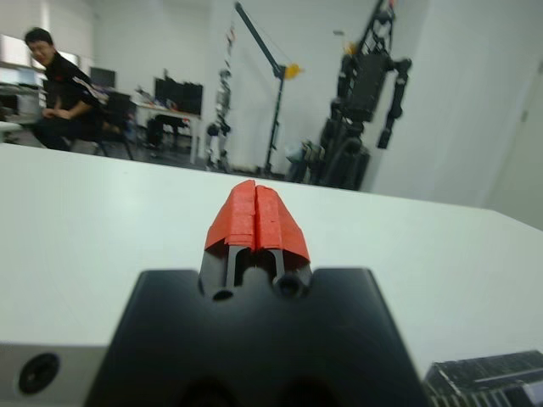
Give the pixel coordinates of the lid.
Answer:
(493, 376)

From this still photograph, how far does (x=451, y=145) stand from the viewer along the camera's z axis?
7.188 feet

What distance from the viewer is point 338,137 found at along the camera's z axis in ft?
5.298

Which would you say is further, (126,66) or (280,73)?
(126,66)

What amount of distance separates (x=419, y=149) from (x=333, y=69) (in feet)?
3.558

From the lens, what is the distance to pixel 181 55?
2.960 m

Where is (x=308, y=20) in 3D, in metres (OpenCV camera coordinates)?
(0.476, -1.723, 2.277)

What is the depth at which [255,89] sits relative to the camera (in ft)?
7.877

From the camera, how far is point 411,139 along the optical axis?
2189 mm

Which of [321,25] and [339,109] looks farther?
[321,25]

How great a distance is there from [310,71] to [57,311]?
2717 millimetres

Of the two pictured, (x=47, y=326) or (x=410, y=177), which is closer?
(x=47, y=326)

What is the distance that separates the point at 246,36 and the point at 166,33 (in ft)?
4.013

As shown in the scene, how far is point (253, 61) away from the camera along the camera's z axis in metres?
2.315

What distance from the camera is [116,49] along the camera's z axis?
2905mm

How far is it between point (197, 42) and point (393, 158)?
2.480 m

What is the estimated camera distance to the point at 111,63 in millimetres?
2948

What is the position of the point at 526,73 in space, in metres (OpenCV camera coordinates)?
(2.189, -1.129, 1.950)
